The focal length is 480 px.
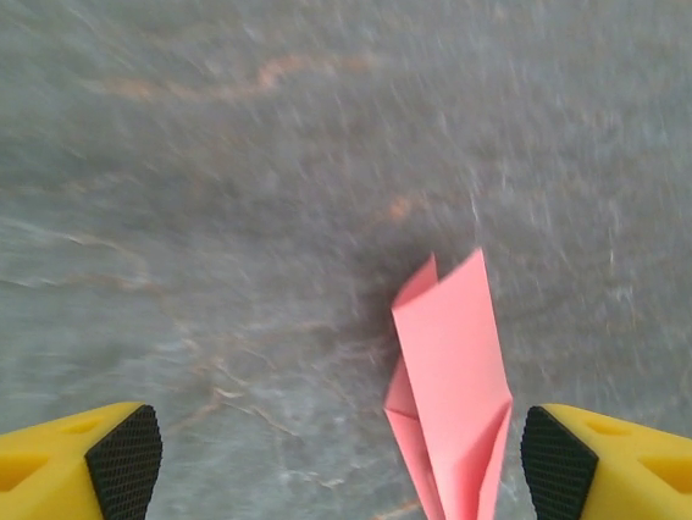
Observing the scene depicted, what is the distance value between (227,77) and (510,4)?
10.36 inches

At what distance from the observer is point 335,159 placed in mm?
290

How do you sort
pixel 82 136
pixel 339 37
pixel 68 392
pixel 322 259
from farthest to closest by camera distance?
1. pixel 339 37
2. pixel 322 259
3. pixel 82 136
4. pixel 68 392

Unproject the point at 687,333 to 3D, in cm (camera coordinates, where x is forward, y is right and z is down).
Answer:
(40.5, 28.4, 6.1)

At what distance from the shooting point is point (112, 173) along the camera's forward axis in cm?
23.3

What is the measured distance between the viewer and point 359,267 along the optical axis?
0.926 feet

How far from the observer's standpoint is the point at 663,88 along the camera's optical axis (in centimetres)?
47.0

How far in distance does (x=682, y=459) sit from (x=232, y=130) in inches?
9.67

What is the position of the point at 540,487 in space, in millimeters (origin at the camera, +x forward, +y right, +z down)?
(89, 35, 42)

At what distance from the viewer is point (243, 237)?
0.256 m

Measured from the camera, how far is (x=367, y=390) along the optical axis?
0.883 ft

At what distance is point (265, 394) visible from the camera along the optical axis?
24.4 cm

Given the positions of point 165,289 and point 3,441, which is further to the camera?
point 165,289

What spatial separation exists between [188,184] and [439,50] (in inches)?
8.41

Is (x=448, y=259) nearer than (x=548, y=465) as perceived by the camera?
No

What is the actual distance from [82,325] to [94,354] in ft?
0.047

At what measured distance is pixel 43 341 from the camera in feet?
0.679

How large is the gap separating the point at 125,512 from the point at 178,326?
0.158m

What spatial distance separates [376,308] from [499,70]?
0.728ft

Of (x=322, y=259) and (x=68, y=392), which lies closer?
(x=68, y=392)

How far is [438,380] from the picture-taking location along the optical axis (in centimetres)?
25.7

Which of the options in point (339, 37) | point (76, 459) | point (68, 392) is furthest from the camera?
point (339, 37)

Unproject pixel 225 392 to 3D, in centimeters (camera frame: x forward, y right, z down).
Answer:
(23.6, -5.9, 6.5)
